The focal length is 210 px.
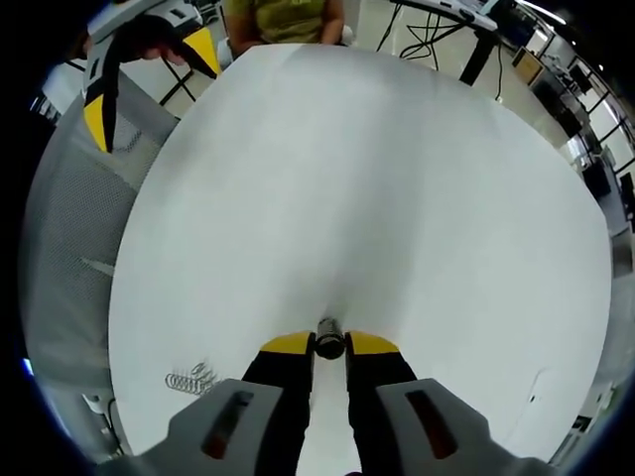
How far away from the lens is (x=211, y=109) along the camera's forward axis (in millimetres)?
205

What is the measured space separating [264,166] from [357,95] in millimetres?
144

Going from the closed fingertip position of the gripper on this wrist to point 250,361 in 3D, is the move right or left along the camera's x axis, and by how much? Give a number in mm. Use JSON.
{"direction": "left", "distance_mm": 65}

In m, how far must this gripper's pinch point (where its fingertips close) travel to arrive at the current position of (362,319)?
0.04

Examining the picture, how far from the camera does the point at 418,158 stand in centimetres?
18.5

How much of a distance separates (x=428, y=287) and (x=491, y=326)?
9.1 cm

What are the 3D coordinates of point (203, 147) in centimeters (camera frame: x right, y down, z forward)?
(-13.7, -10.6, 18.9)

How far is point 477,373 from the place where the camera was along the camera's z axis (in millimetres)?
136

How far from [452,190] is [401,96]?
14.2 cm

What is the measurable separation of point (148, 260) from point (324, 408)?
0.718 feet

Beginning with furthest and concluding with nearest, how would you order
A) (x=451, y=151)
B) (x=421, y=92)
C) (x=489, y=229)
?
(x=421, y=92)
(x=451, y=151)
(x=489, y=229)

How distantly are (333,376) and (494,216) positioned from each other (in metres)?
0.22

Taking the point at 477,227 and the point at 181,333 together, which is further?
the point at 477,227

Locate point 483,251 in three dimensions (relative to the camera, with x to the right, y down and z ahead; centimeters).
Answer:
(15.4, 0.9, 16.4)

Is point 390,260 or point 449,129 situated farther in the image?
point 449,129

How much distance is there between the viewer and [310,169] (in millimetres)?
180

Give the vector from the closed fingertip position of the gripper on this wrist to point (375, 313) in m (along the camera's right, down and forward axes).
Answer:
(0.034, -0.007, 0.027)

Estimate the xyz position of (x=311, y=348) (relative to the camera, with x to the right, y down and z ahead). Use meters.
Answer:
(-0.007, 0.051, 0.092)

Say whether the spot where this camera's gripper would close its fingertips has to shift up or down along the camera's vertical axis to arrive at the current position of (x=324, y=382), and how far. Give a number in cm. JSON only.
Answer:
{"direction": "down", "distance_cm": 4.8}

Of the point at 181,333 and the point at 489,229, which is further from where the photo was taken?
the point at 489,229

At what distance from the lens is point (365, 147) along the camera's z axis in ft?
0.61

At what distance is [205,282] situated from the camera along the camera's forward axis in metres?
0.16

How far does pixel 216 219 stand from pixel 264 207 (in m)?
0.05

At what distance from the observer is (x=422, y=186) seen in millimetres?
178

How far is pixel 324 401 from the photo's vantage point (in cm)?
13.4

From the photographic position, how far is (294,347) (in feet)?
0.30

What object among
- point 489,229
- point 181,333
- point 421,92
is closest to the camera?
point 181,333
